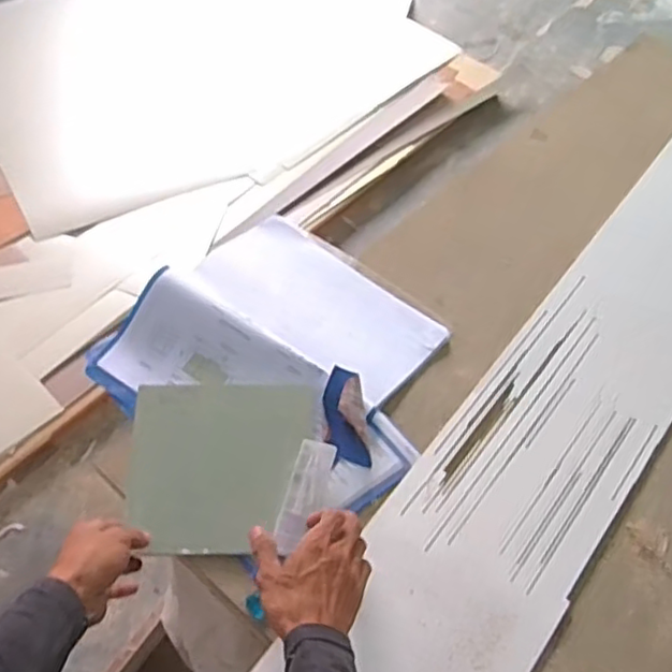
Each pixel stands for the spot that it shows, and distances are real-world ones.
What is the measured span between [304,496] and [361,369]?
186mm

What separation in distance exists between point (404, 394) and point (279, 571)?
31.2cm

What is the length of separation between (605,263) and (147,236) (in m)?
1.255

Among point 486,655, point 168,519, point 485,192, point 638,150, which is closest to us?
point 486,655

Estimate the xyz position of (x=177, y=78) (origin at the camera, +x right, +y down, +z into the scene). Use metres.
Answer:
(-0.518, -0.817, 2.418)

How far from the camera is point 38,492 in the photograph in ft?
5.050

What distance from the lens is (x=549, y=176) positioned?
3.506 feet

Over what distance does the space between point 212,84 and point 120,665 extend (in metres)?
1.943

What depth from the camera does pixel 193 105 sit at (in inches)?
92.94

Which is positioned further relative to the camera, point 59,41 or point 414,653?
point 59,41

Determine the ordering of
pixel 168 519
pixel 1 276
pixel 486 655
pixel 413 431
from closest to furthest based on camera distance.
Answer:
pixel 486 655 < pixel 168 519 < pixel 413 431 < pixel 1 276

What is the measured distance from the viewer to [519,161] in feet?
3.543

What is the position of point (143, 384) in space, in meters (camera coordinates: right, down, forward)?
(-0.222, 0.059, 0.804)

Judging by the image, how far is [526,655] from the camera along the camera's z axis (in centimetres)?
65.5

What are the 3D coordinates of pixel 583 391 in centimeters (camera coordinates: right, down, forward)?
(30.0, 7.1, 86.1)

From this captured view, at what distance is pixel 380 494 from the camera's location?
758 millimetres

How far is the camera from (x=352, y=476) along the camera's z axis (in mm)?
761

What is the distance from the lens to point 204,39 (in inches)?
99.50

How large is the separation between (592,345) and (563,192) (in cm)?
25.8

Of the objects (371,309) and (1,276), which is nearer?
(371,309)

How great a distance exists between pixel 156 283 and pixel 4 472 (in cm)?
94.5

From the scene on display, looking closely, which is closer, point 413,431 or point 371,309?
point 413,431

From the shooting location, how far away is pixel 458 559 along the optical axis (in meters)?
0.714
